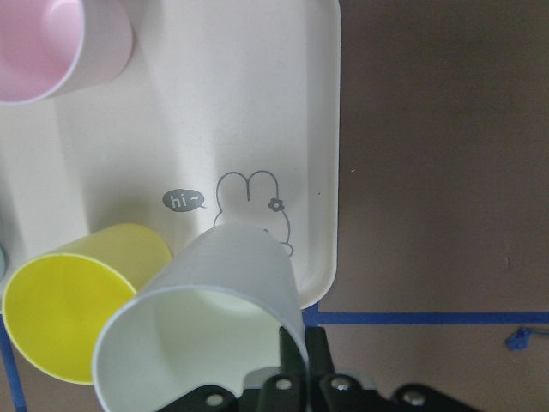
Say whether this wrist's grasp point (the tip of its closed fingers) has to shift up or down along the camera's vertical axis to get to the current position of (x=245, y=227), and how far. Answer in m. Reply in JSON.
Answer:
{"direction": "up", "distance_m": 0.047}

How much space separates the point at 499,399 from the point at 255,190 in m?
0.257

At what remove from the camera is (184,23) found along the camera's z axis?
0.238m

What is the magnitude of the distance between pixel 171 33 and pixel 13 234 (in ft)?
0.588

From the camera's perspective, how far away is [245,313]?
0.677 ft

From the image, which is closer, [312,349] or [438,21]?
[312,349]

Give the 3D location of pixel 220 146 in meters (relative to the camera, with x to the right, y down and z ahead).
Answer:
(-0.037, -0.040, 0.260)

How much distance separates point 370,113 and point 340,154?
31 mm

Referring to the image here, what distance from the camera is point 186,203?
0.272m

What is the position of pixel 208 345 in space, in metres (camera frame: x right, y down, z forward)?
(-0.033, 0.067, 0.195)

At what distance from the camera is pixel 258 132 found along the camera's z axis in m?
0.257

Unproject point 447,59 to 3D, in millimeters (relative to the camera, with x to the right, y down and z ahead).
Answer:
(104, -90, 243)

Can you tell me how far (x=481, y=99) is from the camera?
0.249 meters

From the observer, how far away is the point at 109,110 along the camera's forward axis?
9.99 inches

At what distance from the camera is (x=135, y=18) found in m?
0.237

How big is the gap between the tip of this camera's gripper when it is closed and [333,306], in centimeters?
13.8

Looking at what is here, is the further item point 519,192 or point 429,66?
point 519,192

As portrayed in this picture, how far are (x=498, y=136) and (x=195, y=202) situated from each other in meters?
0.203

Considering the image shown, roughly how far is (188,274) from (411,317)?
0.681 feet

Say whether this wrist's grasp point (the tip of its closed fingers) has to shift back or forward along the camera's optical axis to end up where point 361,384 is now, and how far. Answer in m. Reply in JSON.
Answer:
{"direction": "back", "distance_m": 0.046}

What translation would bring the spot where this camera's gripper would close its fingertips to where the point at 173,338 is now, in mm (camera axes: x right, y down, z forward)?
(-61, 5, 29)

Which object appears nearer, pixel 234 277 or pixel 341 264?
pixel 234 277

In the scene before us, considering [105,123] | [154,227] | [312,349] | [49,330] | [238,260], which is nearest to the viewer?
[312,349]

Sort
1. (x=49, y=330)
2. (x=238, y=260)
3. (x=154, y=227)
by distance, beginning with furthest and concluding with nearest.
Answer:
(x=154, y=227) > (x=49, y=330) > (x=238, y=260)

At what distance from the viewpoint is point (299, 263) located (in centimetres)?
28.2

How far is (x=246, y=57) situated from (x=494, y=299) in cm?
24.1

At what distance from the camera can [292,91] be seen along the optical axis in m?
0.248
